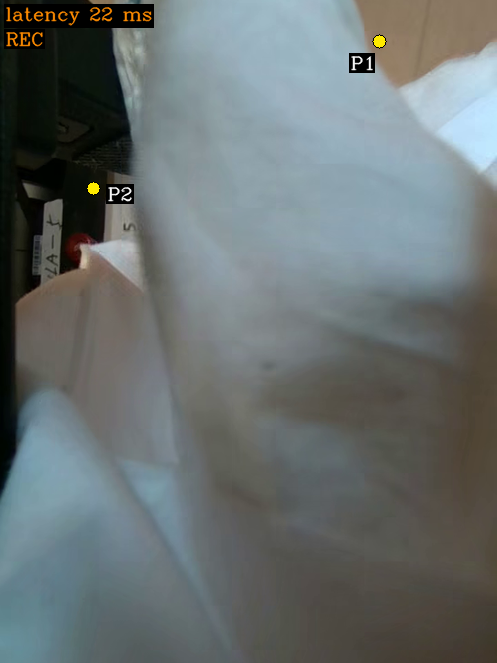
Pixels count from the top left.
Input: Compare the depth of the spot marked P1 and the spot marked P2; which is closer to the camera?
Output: the spot marked P2
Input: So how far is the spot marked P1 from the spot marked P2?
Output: about 47.7 cm
